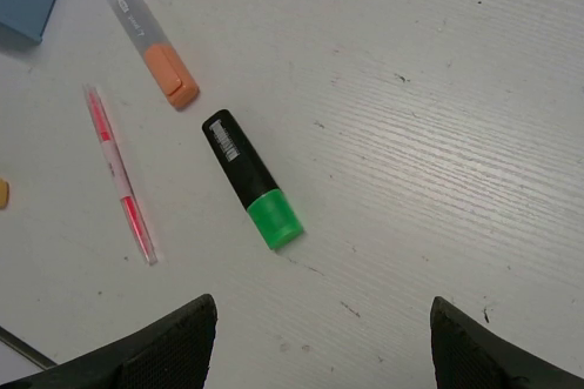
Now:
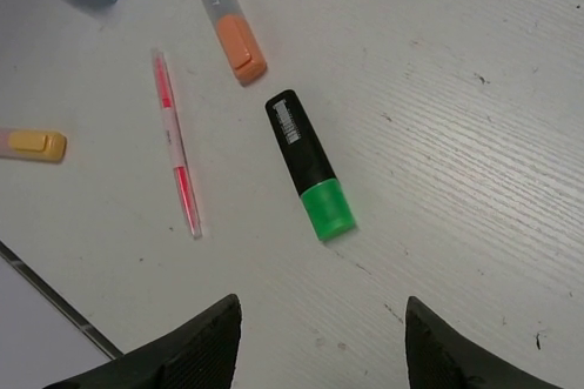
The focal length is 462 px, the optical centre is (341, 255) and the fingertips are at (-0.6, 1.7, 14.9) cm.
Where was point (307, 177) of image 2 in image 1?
[250, 191]
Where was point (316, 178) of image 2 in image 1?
[260, 190]
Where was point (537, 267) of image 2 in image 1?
[476, 246]
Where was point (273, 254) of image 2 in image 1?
[228, 269]
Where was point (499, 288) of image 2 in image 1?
[444, 271]
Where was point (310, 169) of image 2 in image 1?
[253, 183]
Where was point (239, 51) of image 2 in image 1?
[169, 78]
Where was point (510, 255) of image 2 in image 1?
[450, 239]
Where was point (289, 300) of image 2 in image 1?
[250, 311]
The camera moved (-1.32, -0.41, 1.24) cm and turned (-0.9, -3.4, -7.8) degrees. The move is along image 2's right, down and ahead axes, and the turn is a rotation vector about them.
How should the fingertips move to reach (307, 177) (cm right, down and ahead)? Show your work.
In image 1: (250, 191)
Lens distortion: small
With the camera's turn undone = (250, 191) rotated by (0.9, 3.4, 7.8) degrees = (288, 174)
Shift in x = 288 - 307 = -19 px
Pixels from centre = 288 - 341 = -53 px
Depth = (focal length * move right - pixels from centre * move ahead) / shift = (462 * (-1.32) - (-53) * 1.24) / (-19) = (-609.84 - (-65.72)) / (-19) = -544.12 / (-19) = 28.6 cm
Right of the camera = (x - centre x) * depth / focal length = (307 - 341) * 28.6 / 462 = -2.1 cm
Down from the camera = (y - centre y) * depth / focal length = (177 - 255) * 28.6 / 462 = -4.8 cm
From the fingertips = (right, down, depth) - fingertips = (-2.1, -4.8, 28.6) - (-0.6, 1.7, 14.9) = (-1.5, -6.5, 13.7) cm
Between the fingers? no
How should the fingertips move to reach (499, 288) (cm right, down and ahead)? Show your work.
In image 1: (444, 271)
Lens distortion: small
With the camera's turn undone = (444, 271) rotated by (0.9, 3.4, 7.8) degrees = (470, 280)
Shift in x = 470 - 499 = -29 px
Pixels from centre = 470 - 341 = 129 px
Depth = (focal length * move right - pixels from centre * move ahead) / shift = (462 * (-1.32) - 129 * 1.24) / (-29) = (-609.84 - 159.96) / (-29) = -769.8 / (-29) = 26.5 cm
Right of the camera = (x - centre x) * depth / focal length = (499 - 341) * 26.5 / 462 = 9.1 cm
Down from the camera = (y - centre y) * depth / focal length = (288 - 255) * 26.5 / 462 = 1.9 cm
From the fingertips = (right, down, depth) - fingertips = (9.1, 1.9, 26.5) - (-0.6, 1.7, 14.9) = (9.7, 0.2, 11.6) cm
Between the fingers? no
